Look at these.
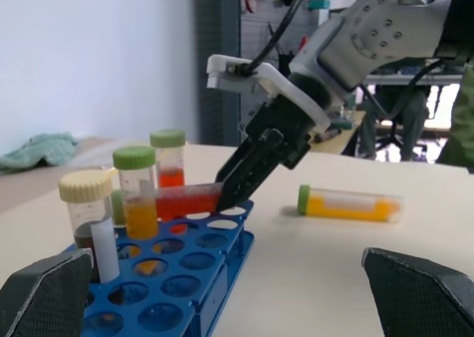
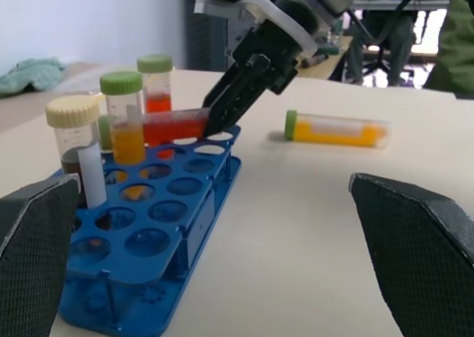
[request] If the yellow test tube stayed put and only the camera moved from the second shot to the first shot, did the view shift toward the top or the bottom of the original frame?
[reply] The top.
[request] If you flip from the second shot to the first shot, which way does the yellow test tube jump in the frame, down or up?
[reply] Down.
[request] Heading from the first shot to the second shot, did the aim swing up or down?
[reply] Down.
